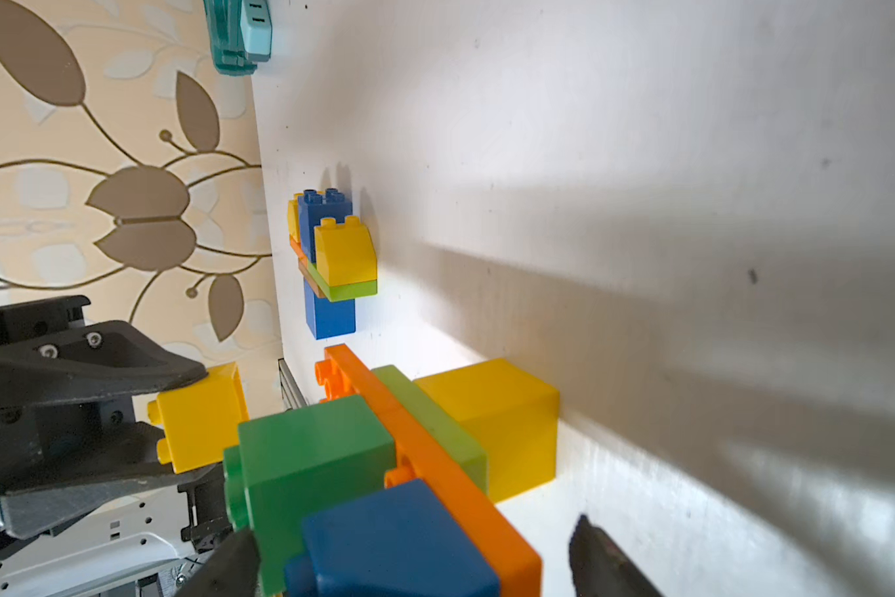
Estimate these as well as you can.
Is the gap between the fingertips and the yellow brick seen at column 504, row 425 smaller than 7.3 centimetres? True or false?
true
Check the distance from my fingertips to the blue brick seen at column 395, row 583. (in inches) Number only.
0.8
